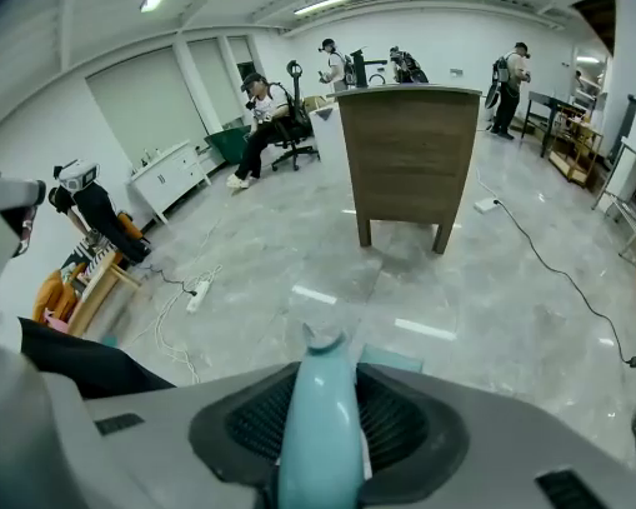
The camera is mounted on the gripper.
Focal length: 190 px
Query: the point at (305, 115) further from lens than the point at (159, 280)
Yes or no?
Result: Yes
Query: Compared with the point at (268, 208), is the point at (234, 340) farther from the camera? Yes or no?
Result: No
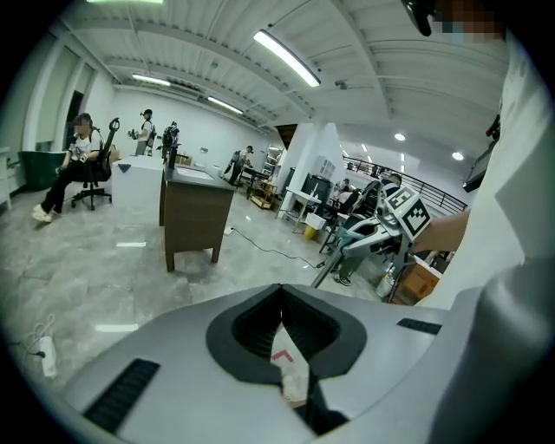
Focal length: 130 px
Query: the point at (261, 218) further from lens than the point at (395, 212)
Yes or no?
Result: Yes
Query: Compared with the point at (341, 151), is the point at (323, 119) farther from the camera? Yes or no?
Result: No
